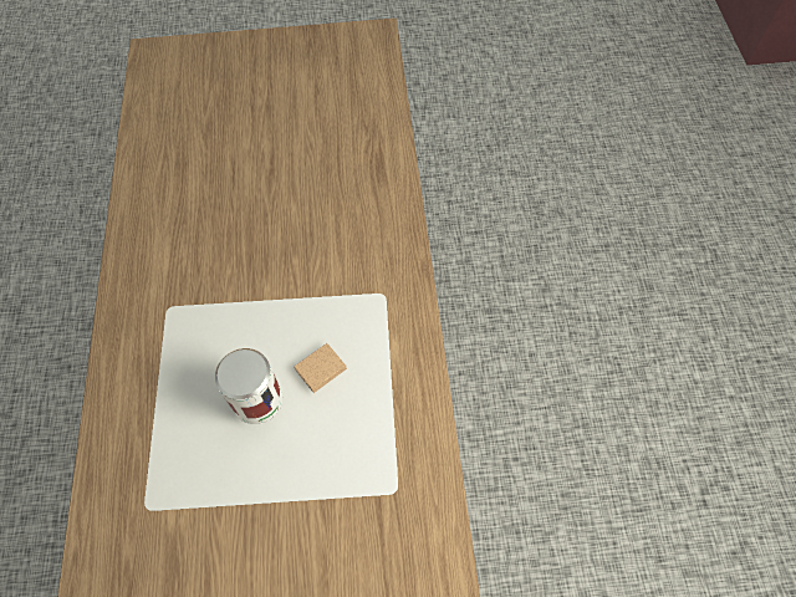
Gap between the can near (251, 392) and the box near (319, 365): 3.3 cm
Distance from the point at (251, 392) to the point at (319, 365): 14.3 cm
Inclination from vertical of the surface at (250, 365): 90 degrees
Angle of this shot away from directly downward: 29 degrees
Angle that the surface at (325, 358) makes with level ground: 0 degrees
